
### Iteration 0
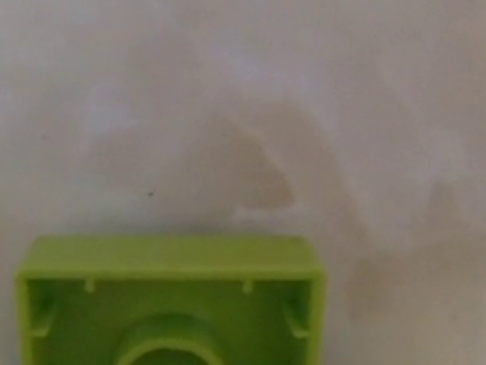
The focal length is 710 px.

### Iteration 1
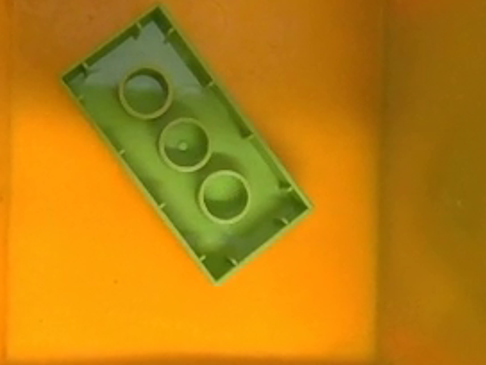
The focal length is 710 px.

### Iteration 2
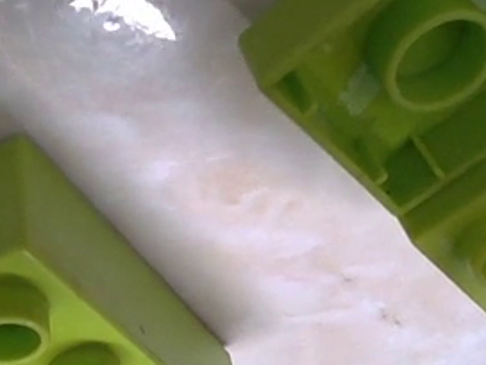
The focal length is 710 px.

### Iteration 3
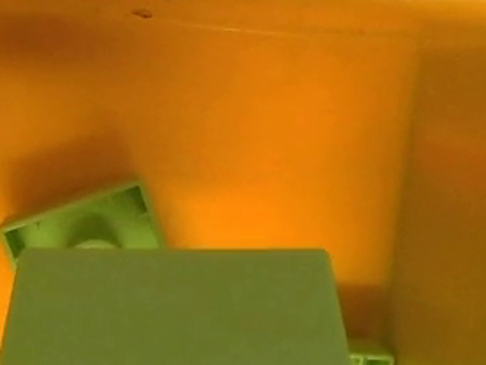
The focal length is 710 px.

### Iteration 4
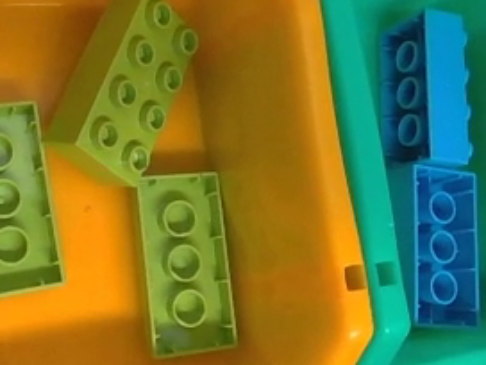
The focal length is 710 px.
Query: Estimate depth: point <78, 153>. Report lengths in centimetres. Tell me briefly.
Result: Point <78, 153> has a depth from the camera of 23.1 cm.
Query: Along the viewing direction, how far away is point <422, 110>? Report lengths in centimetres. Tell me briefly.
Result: The camera is separated from point <422, 110> by 29.6 cm.
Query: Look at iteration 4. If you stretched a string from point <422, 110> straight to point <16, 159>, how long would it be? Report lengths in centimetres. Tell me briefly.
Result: The segment joining point <422, 110> and point <16, 159> has a length of 16.3 cm.
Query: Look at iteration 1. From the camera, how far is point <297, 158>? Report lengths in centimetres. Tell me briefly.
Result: From the lens, point <297, 158> is about 18.9 cm away.
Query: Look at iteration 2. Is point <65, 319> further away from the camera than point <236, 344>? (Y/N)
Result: N.
